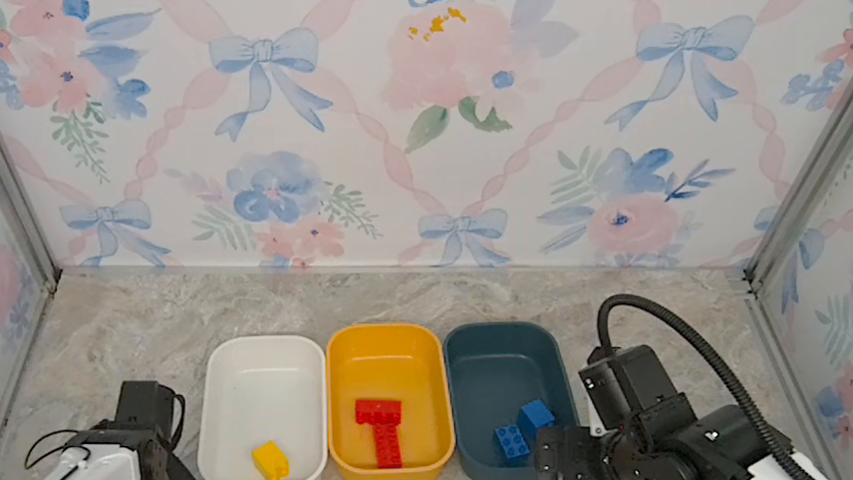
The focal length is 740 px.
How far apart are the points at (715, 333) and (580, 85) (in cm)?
44.6
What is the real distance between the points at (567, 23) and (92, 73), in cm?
62.7
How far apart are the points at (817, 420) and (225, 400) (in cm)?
87.9
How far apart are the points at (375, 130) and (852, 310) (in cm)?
72.3
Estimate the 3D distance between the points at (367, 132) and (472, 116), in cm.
15.2
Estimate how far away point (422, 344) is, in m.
1.067
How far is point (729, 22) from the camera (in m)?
0.946
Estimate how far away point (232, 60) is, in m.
0.982
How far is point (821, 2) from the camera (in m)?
0.922
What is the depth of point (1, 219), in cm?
113.1
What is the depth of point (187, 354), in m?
1.125
